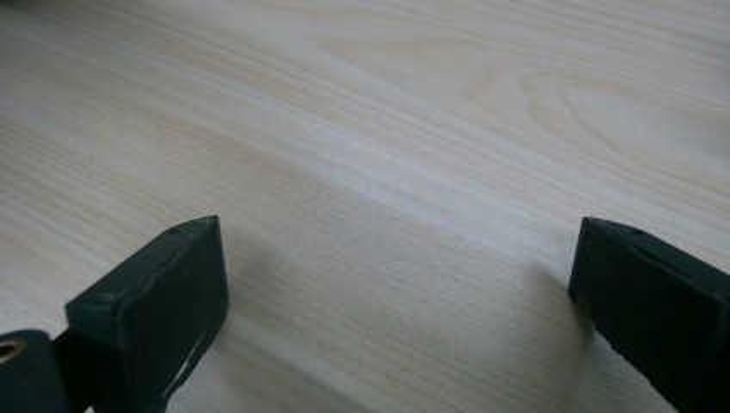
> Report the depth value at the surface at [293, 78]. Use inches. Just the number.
5.3
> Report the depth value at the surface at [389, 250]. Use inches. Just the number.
4.1
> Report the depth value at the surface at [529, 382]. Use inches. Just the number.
3.5
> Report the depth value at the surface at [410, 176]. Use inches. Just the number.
4.6
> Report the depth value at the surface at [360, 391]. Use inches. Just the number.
3.5
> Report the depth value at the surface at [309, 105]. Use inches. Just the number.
5.1
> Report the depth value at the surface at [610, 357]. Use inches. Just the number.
3.6
